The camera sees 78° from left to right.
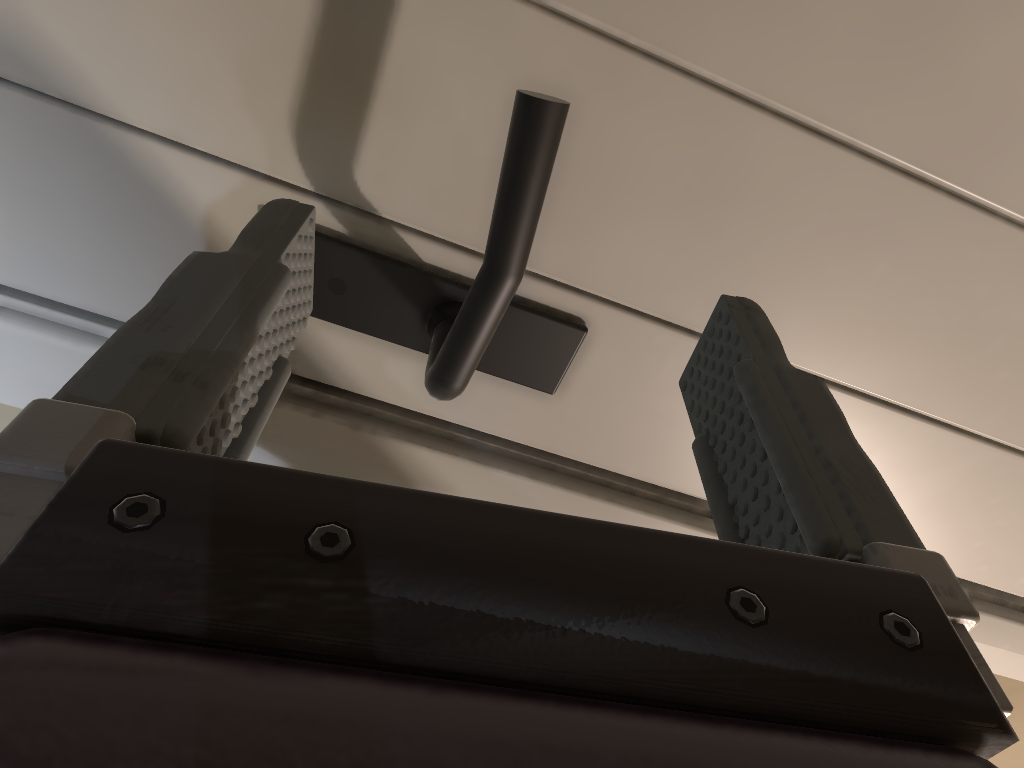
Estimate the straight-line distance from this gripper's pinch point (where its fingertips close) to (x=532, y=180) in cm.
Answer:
6.0

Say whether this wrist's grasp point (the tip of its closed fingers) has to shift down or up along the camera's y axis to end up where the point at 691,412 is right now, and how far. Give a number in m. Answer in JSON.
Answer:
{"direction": "down", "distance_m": 0.027}

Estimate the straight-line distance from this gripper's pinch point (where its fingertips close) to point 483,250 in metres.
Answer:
0.129

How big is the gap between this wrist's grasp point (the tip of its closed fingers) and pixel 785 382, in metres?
0.064

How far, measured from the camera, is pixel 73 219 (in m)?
0.270

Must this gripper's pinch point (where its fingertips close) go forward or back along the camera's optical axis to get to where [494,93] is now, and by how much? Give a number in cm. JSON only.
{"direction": "forward", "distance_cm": 8.5}

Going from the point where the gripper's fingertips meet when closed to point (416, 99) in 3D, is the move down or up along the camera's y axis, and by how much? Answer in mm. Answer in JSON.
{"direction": "up", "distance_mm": 88}

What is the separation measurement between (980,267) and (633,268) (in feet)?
0.496

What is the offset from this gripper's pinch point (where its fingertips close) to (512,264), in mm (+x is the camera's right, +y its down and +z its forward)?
(0, -20, 56)

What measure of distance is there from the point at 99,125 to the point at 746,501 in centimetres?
27.3

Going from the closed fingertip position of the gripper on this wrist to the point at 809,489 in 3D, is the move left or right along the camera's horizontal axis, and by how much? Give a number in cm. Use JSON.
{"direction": "right", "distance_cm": 4.7}

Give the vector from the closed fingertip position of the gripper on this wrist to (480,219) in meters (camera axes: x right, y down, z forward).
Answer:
(-0.014, -0.050, 0.114)

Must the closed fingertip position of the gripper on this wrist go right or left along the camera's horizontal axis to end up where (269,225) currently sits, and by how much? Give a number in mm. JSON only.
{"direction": "left", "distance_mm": 49}

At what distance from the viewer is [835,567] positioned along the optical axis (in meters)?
0.073

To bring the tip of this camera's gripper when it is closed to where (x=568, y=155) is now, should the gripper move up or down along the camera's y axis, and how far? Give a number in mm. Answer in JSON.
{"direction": "up", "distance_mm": 71}

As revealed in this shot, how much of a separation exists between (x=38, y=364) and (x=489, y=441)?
0.725 feet

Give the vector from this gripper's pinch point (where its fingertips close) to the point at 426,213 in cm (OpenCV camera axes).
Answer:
(-3.7, -5.2, 11.3)

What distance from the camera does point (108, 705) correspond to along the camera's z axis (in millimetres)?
45

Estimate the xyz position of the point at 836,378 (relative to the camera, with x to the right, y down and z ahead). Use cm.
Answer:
(16.1, -0.3, 31.1)

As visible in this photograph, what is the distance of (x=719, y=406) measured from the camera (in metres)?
0.137
